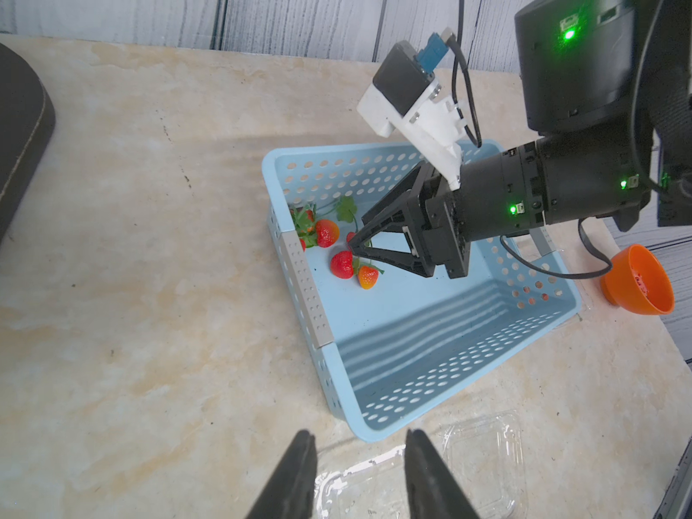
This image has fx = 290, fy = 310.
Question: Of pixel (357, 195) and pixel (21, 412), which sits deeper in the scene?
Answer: Pixel (357, 195)

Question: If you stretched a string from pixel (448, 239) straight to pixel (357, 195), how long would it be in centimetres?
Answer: 14.8 cm

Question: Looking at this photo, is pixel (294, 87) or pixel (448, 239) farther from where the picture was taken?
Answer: Pixel (294, 87)

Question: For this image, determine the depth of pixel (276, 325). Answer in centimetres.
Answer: 25.6 cm

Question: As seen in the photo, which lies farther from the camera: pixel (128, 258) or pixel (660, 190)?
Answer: Pixel (128, 258)

